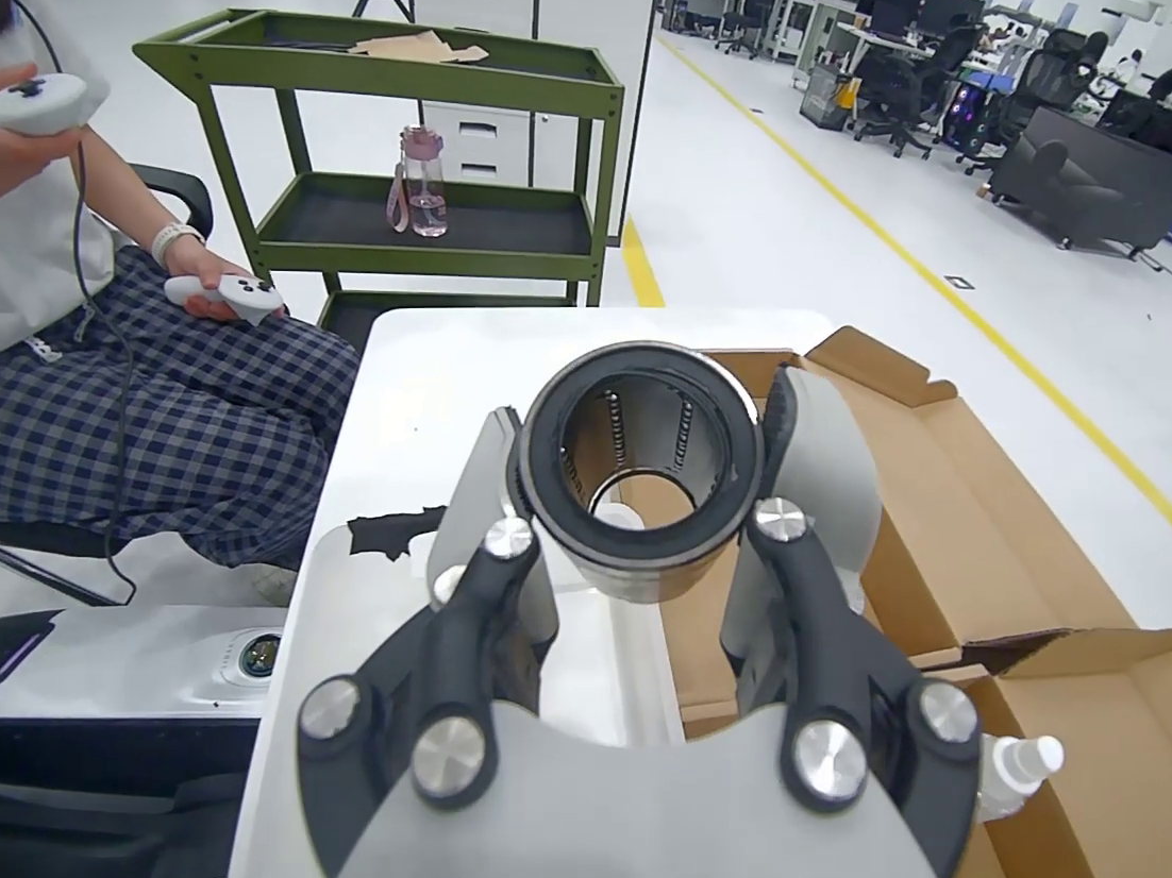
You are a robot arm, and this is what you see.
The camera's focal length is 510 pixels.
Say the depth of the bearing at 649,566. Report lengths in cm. 9.6
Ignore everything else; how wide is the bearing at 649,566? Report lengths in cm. 5.1
